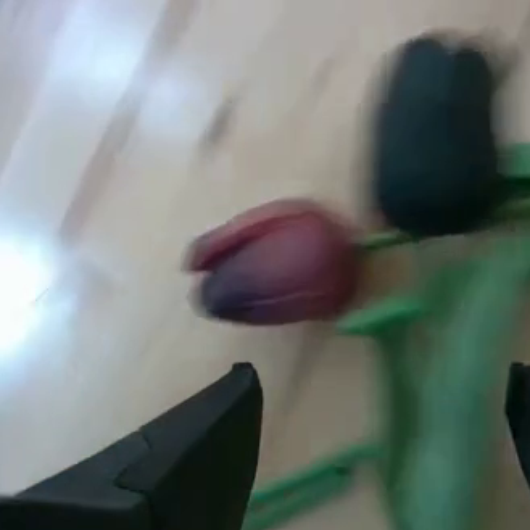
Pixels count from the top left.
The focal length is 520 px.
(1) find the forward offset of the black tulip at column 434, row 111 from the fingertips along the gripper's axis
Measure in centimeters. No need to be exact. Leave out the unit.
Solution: 2
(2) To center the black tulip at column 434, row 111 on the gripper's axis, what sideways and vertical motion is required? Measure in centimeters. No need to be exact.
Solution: 1 right; 5 up
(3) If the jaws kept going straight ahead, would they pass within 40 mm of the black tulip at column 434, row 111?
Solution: no
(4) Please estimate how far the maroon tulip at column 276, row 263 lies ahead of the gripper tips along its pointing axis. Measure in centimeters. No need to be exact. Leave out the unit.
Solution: 3
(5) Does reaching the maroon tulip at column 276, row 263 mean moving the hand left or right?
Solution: left
